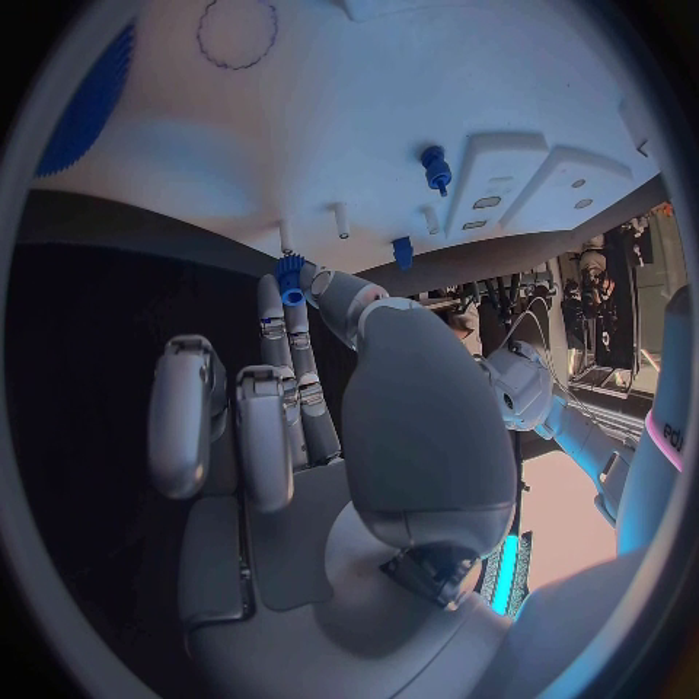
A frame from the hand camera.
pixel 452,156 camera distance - 85 millimeters
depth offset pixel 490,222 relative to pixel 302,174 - 58 millimeters
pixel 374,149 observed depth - 82 millimeters
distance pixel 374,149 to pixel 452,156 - 49 millimeters
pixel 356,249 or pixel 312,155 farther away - pixel 356,249
